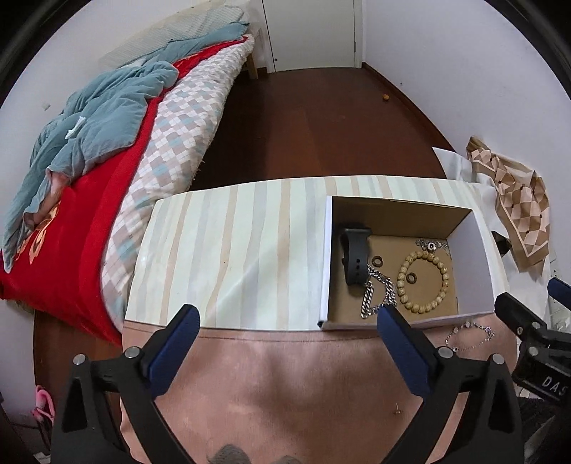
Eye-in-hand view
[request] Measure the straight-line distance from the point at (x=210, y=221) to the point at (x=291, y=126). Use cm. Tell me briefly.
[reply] Around 102.8 cm.
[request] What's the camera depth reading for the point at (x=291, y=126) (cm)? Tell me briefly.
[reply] Roughly 110.9 cm.
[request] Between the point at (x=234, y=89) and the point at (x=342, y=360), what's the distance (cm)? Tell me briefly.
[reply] Somewhere around 202.4 cm.
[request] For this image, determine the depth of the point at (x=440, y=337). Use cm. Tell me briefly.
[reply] Roughly 18.9 cm.
